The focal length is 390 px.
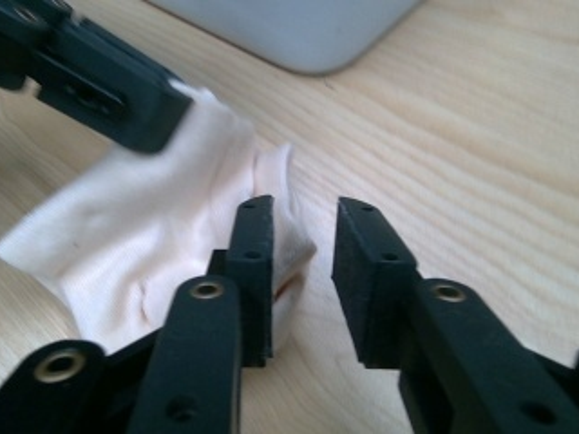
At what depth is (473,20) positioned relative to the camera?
0.235 meters

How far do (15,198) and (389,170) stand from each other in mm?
165

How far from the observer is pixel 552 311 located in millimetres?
142

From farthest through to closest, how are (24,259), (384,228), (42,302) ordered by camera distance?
(42,302) > (24,259) > (384,228)

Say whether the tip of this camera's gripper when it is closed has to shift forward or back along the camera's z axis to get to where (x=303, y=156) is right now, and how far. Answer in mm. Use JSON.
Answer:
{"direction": "forward", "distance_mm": 66}

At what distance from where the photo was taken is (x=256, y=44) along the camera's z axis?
20.8 cm

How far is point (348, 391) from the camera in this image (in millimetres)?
127

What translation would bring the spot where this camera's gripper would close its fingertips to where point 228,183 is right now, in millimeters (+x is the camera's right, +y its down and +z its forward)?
(-23, -17, 12)

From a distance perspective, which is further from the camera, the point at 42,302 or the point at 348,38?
the point at 348,38

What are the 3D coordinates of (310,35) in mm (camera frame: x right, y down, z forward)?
(10, -85, 184)

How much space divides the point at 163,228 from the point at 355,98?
123mm

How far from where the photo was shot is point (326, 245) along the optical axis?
15.5 cm

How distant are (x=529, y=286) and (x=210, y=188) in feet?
0.393

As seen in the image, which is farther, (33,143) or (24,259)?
(33,143)

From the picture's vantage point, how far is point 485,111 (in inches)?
7.69

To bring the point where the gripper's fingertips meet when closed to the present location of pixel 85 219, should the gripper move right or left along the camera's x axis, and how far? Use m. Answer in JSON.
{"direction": "left", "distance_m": 0.059}

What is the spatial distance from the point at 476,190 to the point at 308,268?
0.081 meters

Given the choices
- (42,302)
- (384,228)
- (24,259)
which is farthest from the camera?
(42,302)

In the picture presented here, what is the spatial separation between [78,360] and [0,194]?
0.156m

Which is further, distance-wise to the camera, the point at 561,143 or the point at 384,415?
the point at 561,143

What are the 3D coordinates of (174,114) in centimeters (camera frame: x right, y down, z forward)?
(-3.6, -3.2, 12.0)

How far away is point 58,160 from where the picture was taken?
0.178 metres

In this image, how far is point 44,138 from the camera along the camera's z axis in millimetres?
185

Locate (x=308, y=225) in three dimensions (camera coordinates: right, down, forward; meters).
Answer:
(0.007, 0.003, 0.160)

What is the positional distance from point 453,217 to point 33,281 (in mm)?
167

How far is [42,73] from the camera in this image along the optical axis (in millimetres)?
103

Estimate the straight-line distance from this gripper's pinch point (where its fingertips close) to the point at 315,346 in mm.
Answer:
44
